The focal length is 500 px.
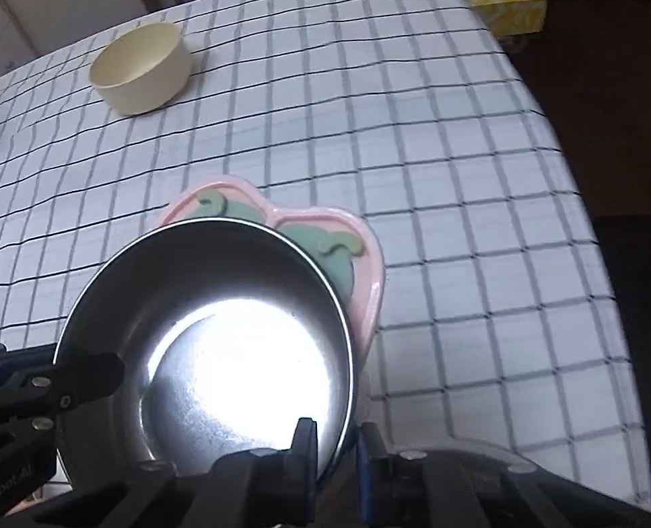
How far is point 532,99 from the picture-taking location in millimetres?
424

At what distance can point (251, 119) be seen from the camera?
18.26 inches

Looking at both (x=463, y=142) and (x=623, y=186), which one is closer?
(x=463, y=142)

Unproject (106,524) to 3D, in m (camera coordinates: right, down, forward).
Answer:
(-0.033, 0.038, 0.062)

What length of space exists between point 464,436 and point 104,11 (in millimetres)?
1400

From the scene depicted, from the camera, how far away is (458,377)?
309mm

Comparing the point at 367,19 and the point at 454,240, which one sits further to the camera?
the point at 367,19

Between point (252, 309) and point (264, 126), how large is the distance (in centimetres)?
30.4

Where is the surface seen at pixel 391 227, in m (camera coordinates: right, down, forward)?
(0.049, -0.028, 0.376)

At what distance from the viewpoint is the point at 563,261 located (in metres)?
0.337

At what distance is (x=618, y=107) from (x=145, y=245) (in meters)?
1.636

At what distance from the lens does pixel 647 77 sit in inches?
56.20

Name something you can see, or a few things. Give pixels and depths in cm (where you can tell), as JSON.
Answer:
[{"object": "steel bowl", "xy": [226, 314], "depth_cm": 19.4}, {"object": "cream bowl", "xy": [142, 68]}]

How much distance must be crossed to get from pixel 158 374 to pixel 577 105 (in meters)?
1.564

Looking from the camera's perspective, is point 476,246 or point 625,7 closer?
point 476,246

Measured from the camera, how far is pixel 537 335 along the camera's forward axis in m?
0.313

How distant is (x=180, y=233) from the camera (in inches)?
6.92

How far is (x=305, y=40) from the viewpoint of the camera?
517mm
